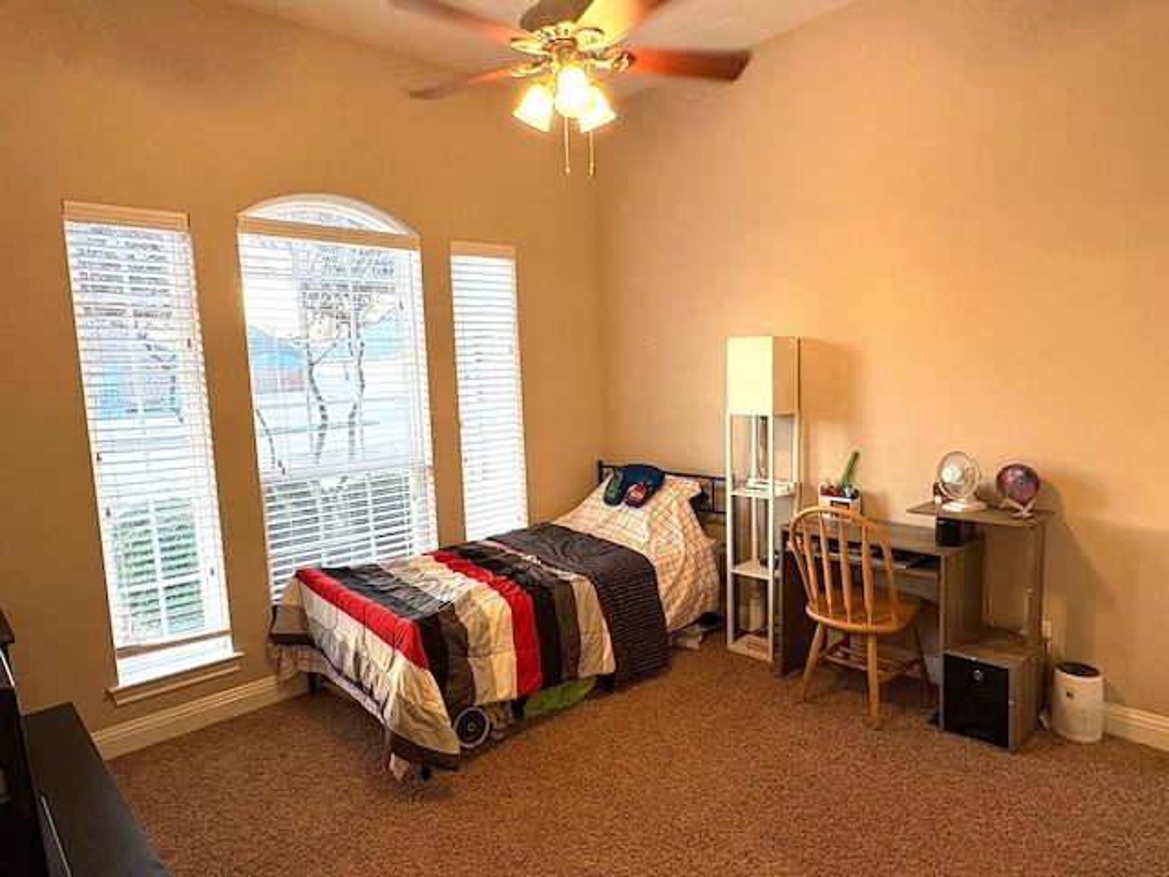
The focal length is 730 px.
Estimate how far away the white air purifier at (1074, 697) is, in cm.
275.4
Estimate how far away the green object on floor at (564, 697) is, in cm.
314.6
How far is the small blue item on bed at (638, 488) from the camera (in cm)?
408.6
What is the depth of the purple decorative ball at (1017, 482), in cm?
278.5
